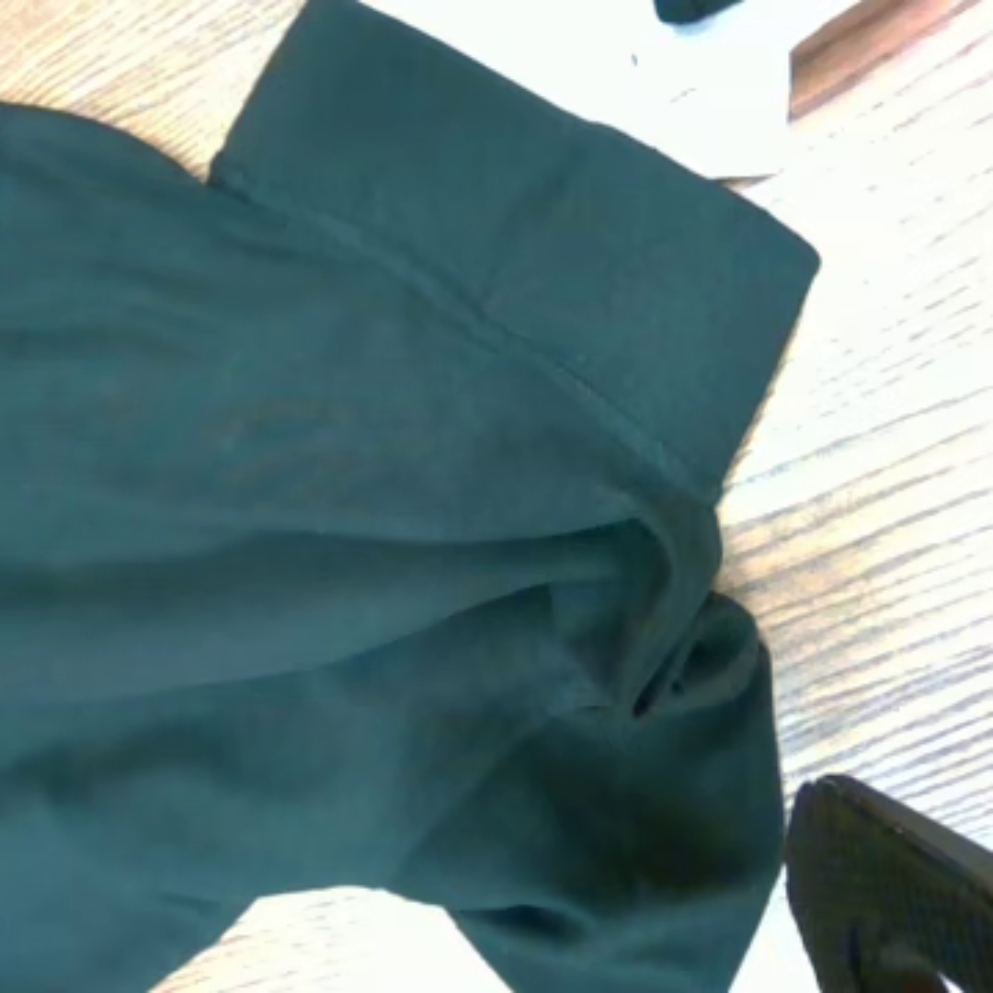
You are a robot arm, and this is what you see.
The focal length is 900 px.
Is the black garment at pixel 150,495 less than 10 cm from the gripper's fingertips? True or false?
False.
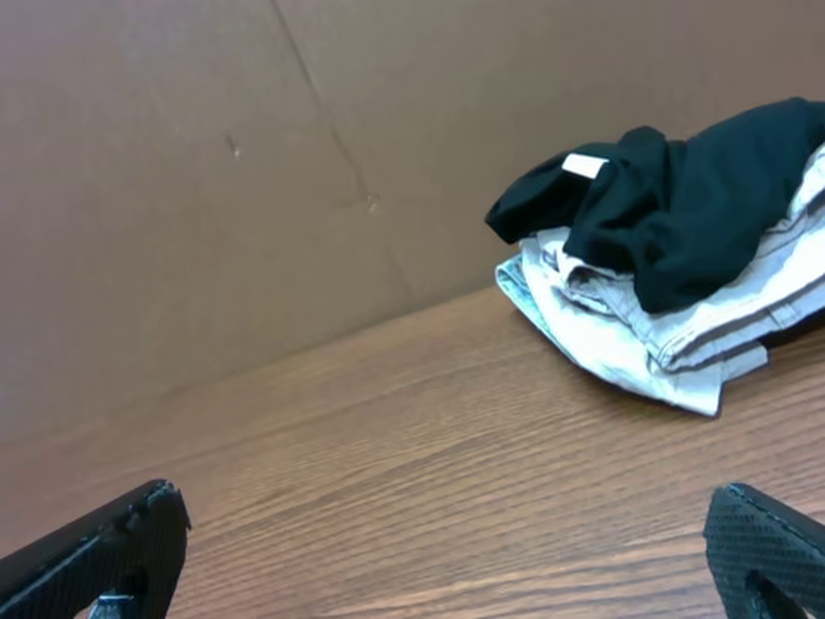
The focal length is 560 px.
Is the black garment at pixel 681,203 less than 20 cm from the gripper's fingertips? True or false?
False.
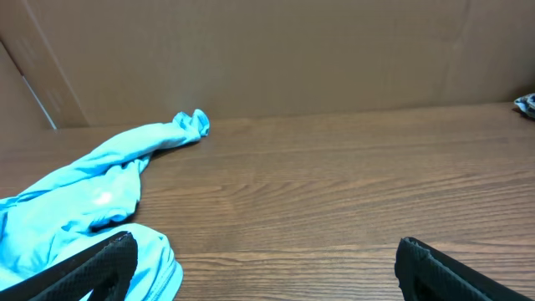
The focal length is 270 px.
Is the blue garment at pixel 84,196 less than 74 cm from the gripper's fingertips? True or false?
True.
